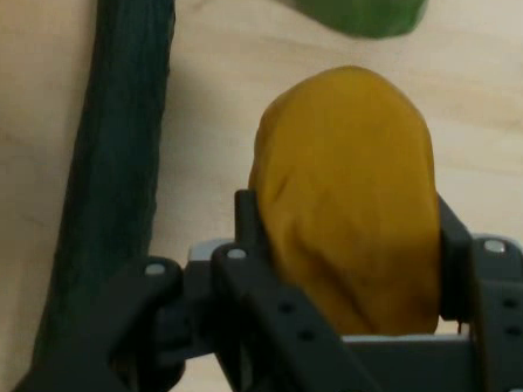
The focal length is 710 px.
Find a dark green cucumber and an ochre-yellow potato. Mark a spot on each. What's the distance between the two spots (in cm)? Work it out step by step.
Dark green cucumber: at (122, 111), depth ≈ 29.6 cm
Ochre-yellow potato: at (351, 193), depth ≈ 16.7 cm
Gap in the image plane ≈ 7.7 cm
Depth gap = 29.6 - 16.7 = 12.9 cm
Total distance = √(gap in the image plane² + depth gap²) = √(7.7² + 12.9²) = 15.0 cm
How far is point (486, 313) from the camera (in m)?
0.114
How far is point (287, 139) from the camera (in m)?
0.179
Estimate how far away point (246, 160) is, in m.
0.334
